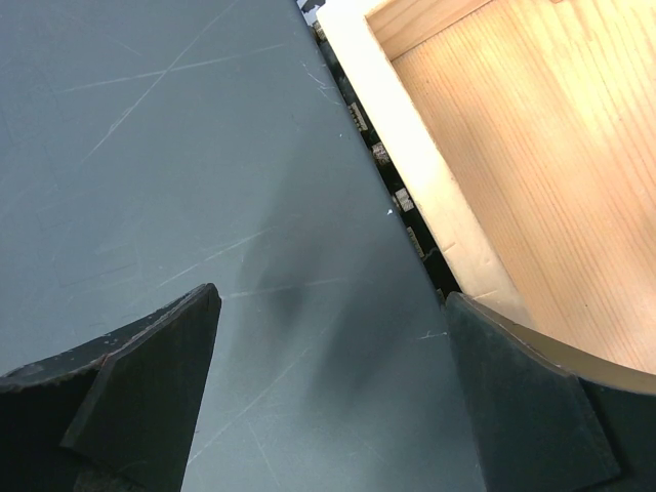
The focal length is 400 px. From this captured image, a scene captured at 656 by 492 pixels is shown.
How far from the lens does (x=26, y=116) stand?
0.674ft

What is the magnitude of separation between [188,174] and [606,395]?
0.553 feet

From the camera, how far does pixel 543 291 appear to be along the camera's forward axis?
0.175 meters

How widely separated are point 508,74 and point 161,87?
15.9 centimetres

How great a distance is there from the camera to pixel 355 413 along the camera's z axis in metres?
0.157

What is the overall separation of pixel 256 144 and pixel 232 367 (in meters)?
0.096

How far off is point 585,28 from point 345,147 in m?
0.118

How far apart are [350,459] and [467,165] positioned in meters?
0.136

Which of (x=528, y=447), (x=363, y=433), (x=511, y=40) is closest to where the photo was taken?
(x=528, y=447)

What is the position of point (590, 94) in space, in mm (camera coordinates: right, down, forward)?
(112, -67, 171)

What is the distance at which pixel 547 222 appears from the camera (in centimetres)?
17.5

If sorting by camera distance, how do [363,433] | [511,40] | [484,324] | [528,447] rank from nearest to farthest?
[528,447]
[484,324]
[363,433]
[511,40]

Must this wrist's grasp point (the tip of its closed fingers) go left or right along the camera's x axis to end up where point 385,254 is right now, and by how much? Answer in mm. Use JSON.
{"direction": "right", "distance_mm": 22}

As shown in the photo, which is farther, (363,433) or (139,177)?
(139,177)

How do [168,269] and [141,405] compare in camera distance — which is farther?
[168,269]

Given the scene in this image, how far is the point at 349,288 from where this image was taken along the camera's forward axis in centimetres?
15.8

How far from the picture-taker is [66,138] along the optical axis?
0.198m

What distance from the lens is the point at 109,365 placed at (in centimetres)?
8.0

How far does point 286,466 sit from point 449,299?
0.096 meters

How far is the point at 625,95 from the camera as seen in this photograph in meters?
0.167

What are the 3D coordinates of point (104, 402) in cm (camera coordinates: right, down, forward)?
(-4.4, 2.9, 7.7)

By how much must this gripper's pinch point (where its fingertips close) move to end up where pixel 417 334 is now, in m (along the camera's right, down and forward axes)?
(0.034, 0.012, 0.002)

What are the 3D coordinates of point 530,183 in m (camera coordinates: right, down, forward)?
(0.088, -0.029, 0.177)

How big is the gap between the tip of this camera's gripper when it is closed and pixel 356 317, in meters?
0.015

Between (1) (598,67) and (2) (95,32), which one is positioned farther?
(2) (95,32)

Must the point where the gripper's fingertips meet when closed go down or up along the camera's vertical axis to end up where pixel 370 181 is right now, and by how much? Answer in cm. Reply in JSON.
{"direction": "up", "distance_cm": 4.6}

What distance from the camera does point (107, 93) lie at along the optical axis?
0.192 metres
